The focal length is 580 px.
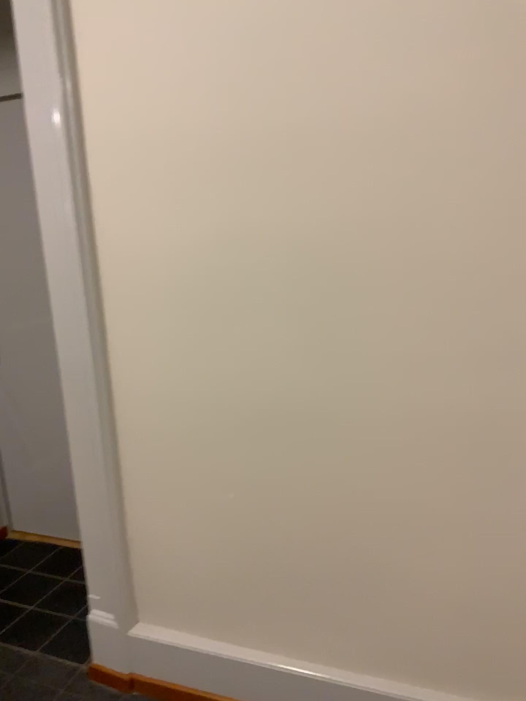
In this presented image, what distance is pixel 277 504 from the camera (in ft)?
5.11

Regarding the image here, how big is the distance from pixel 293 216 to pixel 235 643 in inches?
48.5

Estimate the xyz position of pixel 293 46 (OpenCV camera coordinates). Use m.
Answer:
(0.07, -0.66, 1.30)

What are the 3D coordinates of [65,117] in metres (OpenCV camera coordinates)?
(-0.51, -0.58, 1.50)

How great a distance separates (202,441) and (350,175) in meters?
0.80

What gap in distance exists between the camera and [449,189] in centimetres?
125

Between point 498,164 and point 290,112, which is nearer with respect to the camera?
point 498,164

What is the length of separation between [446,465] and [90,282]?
1.05 m

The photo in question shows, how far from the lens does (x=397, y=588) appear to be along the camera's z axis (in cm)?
148

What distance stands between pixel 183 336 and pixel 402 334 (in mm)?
578

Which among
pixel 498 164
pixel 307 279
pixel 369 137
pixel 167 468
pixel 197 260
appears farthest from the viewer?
pixel 167 468

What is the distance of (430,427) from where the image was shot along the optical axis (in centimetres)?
137

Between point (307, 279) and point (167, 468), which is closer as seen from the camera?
point (307, 279)

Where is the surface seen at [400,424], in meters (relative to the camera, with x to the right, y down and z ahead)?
(0.33, 0.20, 1.39)

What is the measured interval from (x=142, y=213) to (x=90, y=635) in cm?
136

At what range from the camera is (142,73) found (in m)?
1.45

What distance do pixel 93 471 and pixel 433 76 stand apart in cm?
136

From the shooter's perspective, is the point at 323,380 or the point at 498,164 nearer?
the point at 498,164

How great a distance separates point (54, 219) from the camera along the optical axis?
156 cm

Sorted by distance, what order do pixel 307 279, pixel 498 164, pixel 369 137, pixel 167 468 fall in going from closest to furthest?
pixel 498 164, pixel 369 137, pixel 307 279, pixel 167 468

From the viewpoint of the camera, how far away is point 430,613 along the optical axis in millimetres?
1463

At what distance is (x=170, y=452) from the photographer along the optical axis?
1655 millimetres

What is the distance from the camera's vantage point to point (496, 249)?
1.23 meters
